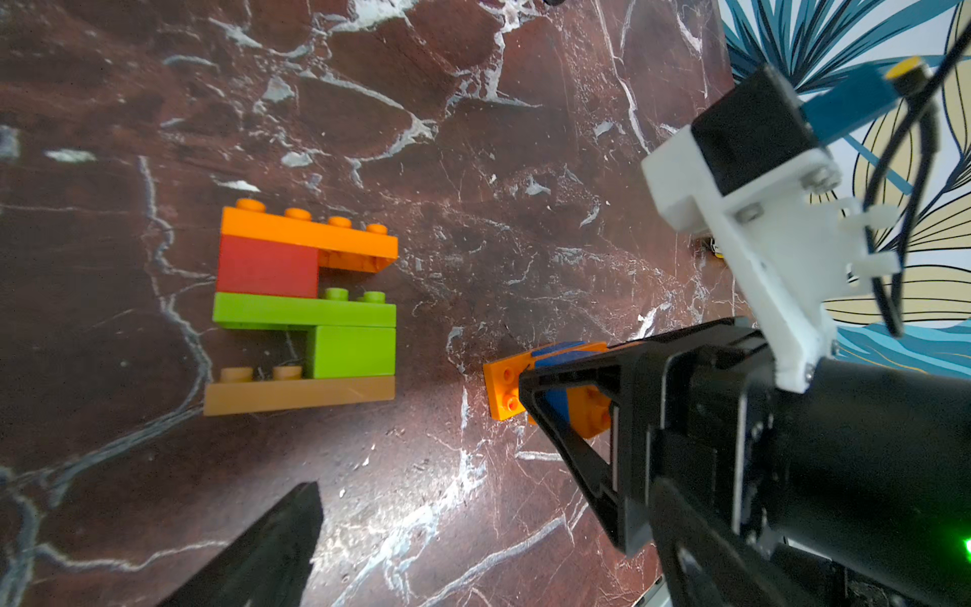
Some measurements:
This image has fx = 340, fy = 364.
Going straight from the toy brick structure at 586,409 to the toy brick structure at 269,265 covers 14.2 centimetres.
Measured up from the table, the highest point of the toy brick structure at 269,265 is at 3.2 centimetres.
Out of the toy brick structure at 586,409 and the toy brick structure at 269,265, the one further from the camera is the toy brick structure at 586,409.
